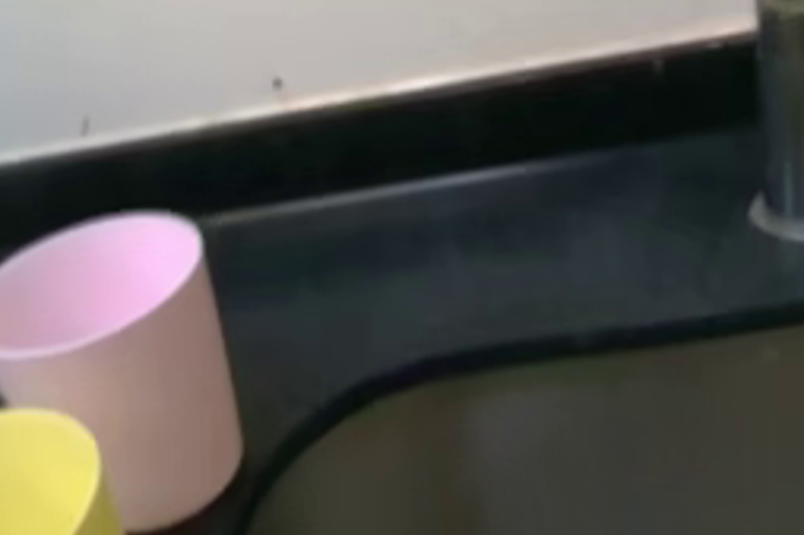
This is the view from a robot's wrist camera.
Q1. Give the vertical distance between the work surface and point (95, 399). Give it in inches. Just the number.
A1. 2.3

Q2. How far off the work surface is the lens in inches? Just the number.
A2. 9.1

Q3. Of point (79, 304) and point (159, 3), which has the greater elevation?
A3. point (159, 3)

